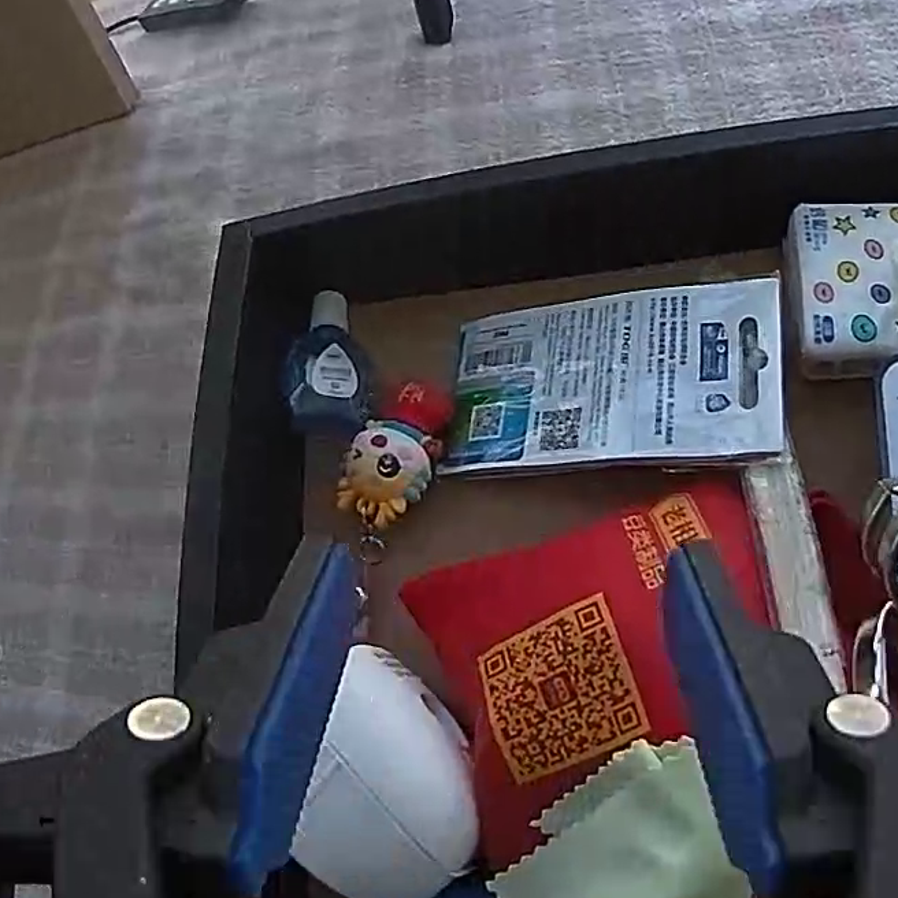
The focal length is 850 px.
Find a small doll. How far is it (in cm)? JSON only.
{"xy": [392, 455], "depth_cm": 25.0}
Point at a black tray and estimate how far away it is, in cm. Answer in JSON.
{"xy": [719, 189], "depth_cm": 25.7}
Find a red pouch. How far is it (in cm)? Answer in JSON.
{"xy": [544, 639], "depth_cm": 19.1}
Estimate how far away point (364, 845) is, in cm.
16.9
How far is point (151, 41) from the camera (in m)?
0.430
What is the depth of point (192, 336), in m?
0.319
